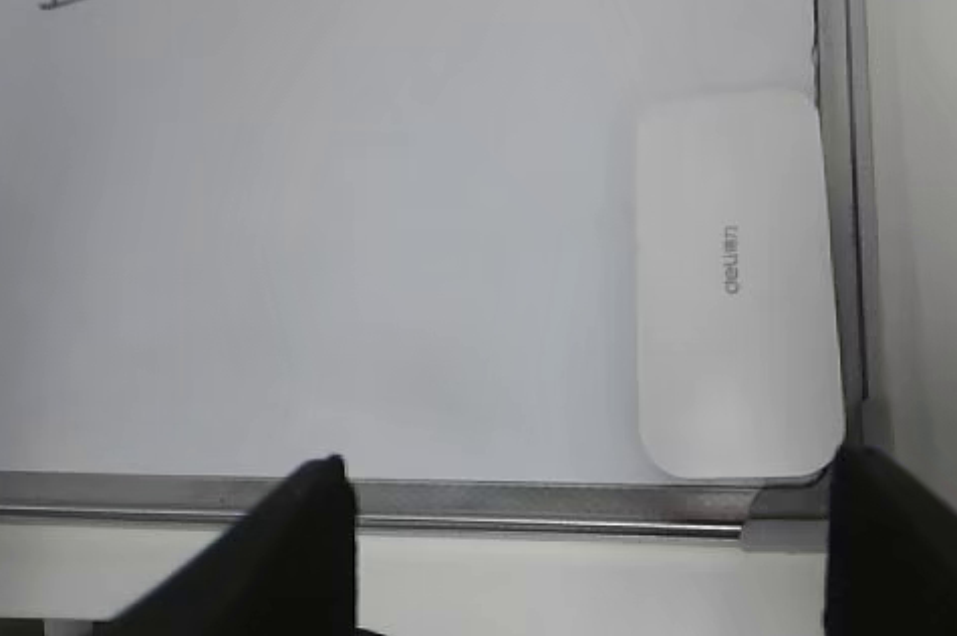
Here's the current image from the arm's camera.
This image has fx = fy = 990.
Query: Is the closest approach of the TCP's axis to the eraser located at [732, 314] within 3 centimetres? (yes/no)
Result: No.
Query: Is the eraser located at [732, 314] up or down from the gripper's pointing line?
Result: down
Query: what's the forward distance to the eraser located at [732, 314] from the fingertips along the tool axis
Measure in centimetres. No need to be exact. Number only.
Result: 19
